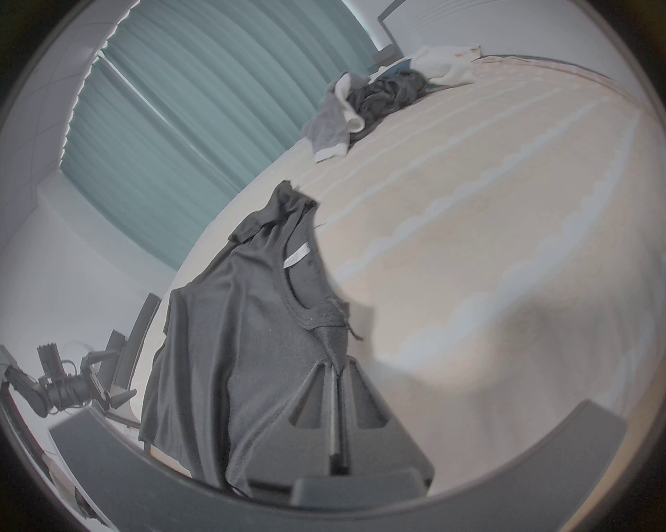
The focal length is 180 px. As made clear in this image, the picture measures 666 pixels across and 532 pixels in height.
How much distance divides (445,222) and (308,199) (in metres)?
0.180

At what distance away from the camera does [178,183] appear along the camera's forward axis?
4.378 ft

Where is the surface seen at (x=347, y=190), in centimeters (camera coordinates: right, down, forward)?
(1.8, -9.3, 21.2)

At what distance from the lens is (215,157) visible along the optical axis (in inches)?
50.18

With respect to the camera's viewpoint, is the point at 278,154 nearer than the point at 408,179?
No

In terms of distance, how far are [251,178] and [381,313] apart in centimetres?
179.8

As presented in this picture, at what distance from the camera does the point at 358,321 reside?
10.7 cm

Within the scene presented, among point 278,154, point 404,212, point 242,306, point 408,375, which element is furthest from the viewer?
point 278,154

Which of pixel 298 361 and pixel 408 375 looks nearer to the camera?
pixel 408 375

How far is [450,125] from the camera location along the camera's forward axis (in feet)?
0.564

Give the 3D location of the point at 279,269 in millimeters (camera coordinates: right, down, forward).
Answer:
(-57, 4, 187)

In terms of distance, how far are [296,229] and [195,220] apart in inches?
82.83

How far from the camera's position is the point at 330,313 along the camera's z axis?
11.1cm

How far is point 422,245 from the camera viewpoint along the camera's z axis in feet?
0.360

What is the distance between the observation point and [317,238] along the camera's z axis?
0.187 m

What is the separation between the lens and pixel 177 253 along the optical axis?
191.4 centimetres

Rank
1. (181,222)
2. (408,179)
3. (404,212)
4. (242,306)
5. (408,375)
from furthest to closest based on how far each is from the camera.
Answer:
(181,222) → (242,306) → (408,179) → (404,212) → (408,375)

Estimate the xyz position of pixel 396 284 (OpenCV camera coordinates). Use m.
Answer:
(0.039, 0.011, 0.106)

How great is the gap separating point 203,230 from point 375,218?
2.248 metres

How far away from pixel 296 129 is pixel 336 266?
1605mm

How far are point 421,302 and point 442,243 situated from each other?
41 mm

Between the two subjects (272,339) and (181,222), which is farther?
(181,222)

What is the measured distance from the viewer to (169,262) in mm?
1982
